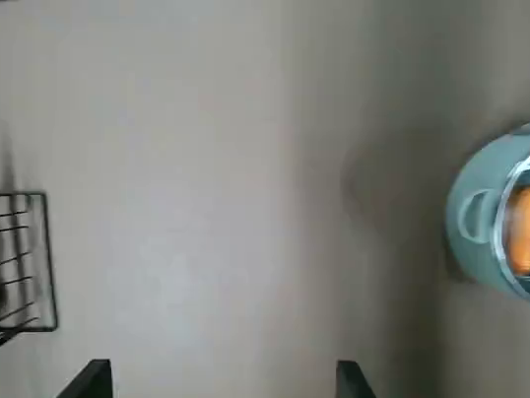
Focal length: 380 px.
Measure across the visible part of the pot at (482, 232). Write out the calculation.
True span: about 22.3 cm
Edges: (502, 135), (502, 291)
Span in pixels = 291 - 135 = 156 px
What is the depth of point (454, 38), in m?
0.557
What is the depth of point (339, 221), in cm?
60.6
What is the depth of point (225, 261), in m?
0.620
